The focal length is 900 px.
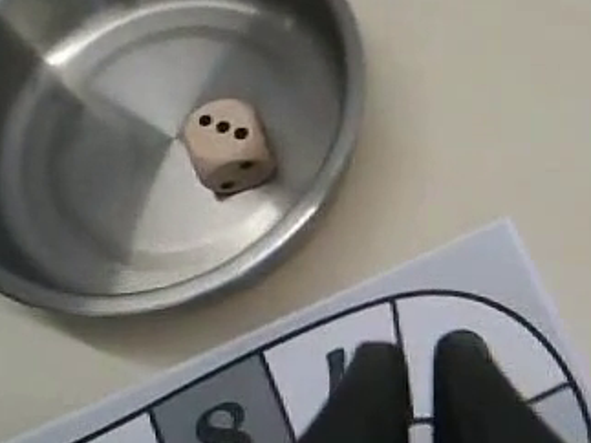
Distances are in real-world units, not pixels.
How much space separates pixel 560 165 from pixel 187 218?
155 millimetres

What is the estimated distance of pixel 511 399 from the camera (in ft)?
0.314

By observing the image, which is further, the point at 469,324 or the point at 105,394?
the point at 105,394

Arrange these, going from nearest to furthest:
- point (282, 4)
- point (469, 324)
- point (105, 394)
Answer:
1. point (469, 324)
2. point (105, 394)
3. point (282, 4)

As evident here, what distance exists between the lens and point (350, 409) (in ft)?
0.313

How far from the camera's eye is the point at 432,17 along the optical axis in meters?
0.394

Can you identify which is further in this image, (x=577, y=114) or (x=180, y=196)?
(x=180, y=196)

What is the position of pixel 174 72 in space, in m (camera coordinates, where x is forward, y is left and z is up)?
(0.408, 0.053, 0.067)

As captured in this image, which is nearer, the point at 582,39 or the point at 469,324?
the point at 469,324

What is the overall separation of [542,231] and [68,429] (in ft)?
0.651

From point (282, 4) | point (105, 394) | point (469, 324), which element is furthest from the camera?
point (282, 4)

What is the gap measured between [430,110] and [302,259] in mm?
83

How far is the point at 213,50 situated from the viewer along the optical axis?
1.335ft

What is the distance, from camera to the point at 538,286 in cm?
34.0

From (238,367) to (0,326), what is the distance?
10.2cm

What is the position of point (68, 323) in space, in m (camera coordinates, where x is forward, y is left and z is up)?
(0.377, 0.091, -0.041)

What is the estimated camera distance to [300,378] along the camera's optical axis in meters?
0.348

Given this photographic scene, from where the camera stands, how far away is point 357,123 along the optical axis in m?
0.333

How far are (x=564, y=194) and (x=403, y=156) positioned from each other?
0.068m

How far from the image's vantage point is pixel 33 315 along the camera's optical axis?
382 mm

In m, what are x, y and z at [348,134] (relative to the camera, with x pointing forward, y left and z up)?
(0.331, -0.020, 0.032)

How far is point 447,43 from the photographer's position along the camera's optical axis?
1.271 ft

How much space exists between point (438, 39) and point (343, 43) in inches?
2.30
